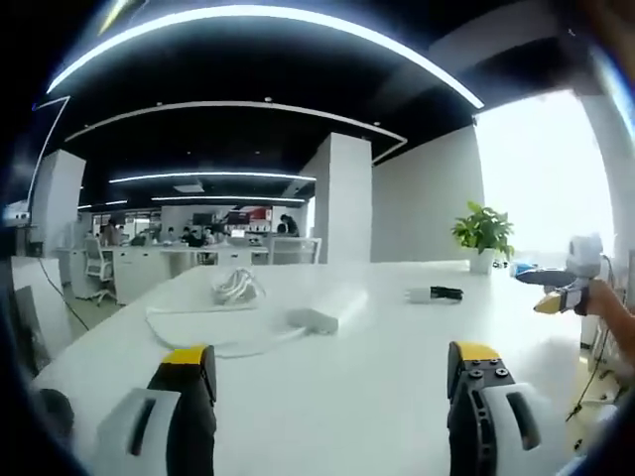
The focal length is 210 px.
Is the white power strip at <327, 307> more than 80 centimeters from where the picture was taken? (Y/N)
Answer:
N
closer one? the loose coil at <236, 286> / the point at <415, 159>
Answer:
the loose coil at <236, 286>
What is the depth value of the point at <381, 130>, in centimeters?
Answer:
267.6 centimeters
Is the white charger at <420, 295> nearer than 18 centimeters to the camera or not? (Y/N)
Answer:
N
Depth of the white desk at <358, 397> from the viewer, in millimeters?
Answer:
156 millimeters
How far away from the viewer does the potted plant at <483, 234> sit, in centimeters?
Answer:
79.8 centimeters
